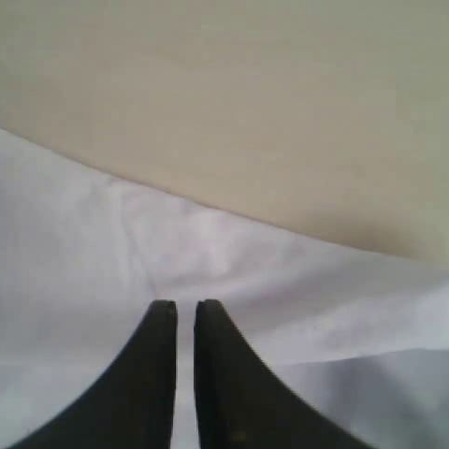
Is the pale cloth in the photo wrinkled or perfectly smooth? Wrinkled
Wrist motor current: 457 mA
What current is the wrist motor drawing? 457 mA
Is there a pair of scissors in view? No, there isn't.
how far left-right is the point at (28, 235) relative to the hand
Use mm. Just the number. Use signs: + is right. -81
how far forward must the claw go to be level with the point at (28, 235)
Use mm. Just the number. 126
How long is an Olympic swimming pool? 50 metres
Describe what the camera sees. A pale, whitish cloth lies across a plain beige surface, with its edge running diagonally through the photo. Two dark gripper fingers reach in from the bottom, over the cloth. The lower right corner looks greyer and more shaded.
